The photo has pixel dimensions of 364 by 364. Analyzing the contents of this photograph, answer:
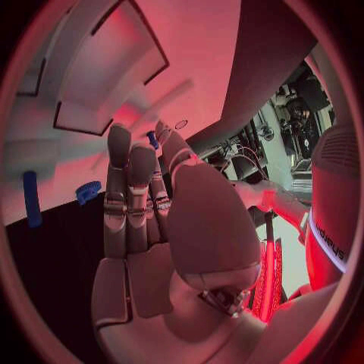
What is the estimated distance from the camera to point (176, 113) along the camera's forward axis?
12.8 centimetres

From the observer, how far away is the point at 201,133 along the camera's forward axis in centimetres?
27.5

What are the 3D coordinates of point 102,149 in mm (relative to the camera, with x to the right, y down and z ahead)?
(-102, -33, 110)

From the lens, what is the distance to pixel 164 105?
103 mm

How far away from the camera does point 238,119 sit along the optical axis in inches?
11.68

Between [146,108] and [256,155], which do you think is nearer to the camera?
[146,108]

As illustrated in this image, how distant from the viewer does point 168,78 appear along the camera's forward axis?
73 millimetres

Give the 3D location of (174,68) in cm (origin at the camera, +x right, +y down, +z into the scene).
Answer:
(-0.4, -7.7, 6.6)

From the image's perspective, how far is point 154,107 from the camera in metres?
0.097

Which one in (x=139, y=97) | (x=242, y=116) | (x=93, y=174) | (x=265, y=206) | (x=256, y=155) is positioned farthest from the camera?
(x=256, y=155)

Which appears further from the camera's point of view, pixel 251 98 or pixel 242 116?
pixel 242 116

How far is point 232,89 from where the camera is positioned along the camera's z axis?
0.128 meters

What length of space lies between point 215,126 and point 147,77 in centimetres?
27.1

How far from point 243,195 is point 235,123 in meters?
0.239

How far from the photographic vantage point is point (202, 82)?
9.4 cm

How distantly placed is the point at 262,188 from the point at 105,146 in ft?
1.925

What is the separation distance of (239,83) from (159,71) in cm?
14.4

